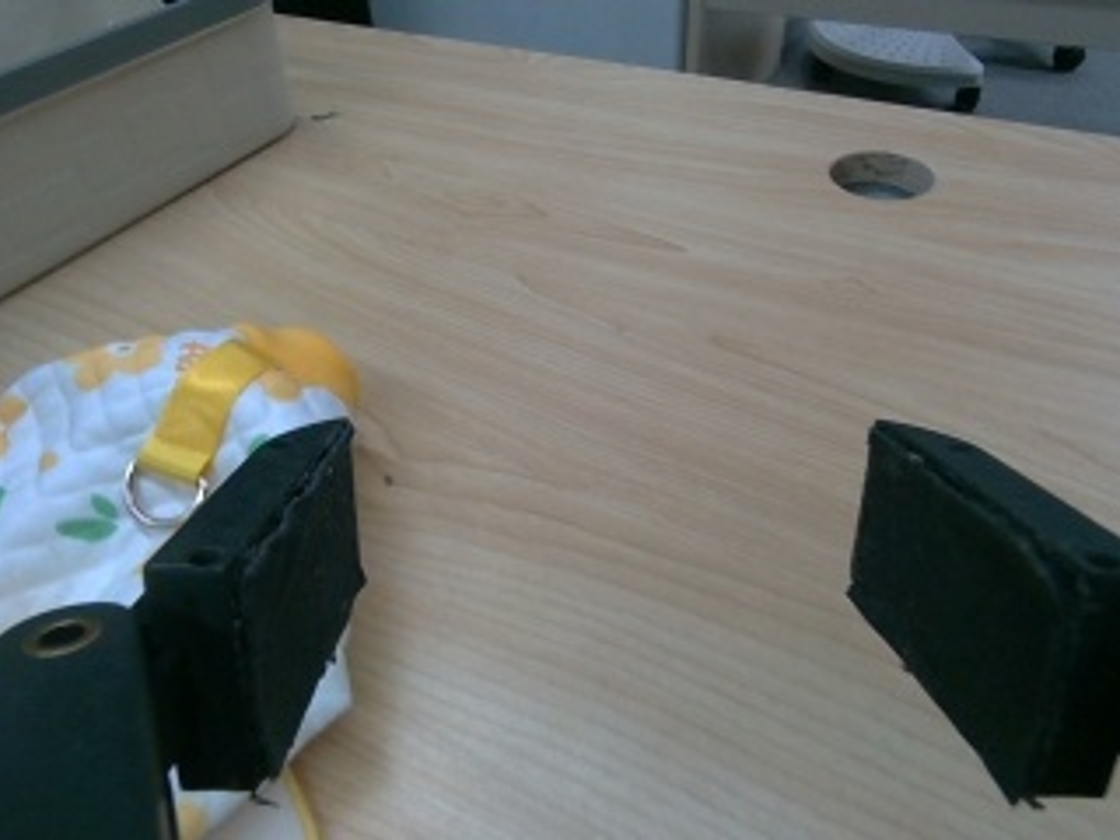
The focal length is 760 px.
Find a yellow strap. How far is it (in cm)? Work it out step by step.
Location: (180, 449)
Endpoints: (162, 472), (242, 344)
Span in pixels = √((242 − 162)² + (472 − 344)²) = 151 px
True span ≈ 4.2 cm
Depth = focal length × true span ÷ span in pixels = 760 × 4.2 ÷ 151 = 21.1 cm
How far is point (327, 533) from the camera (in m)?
0.088
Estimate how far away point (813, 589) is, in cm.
21.7
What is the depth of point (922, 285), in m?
0.309
